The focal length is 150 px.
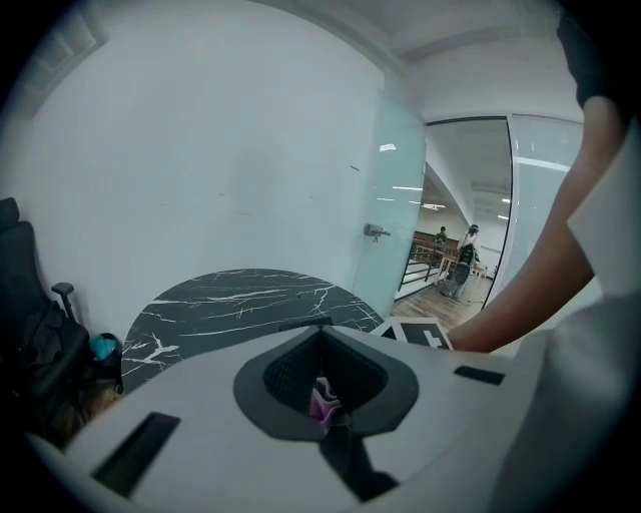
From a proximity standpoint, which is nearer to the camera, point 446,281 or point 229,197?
point 229,197

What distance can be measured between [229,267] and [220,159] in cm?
53.1

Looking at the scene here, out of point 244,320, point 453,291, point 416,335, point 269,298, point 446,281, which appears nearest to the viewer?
point 416,335

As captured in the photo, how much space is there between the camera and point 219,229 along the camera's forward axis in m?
0.651

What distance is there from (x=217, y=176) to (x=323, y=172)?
1.919ft

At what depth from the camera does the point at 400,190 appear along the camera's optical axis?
4.043 feet

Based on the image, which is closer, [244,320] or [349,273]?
[244,320]

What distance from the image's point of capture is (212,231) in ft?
2.082

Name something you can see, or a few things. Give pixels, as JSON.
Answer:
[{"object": "cloth", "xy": [322, 398]}]

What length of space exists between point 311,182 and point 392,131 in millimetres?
926

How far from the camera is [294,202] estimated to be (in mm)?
824

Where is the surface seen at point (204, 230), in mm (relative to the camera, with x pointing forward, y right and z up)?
(612, -550, 111)

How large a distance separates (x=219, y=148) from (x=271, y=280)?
0.676 m

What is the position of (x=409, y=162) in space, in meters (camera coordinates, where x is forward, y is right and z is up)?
(1.189, 0.845, 0.874)

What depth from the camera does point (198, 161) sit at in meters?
0.513

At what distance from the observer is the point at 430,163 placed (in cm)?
186.7

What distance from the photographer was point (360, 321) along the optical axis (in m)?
0.493

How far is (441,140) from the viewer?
1861 millimetres
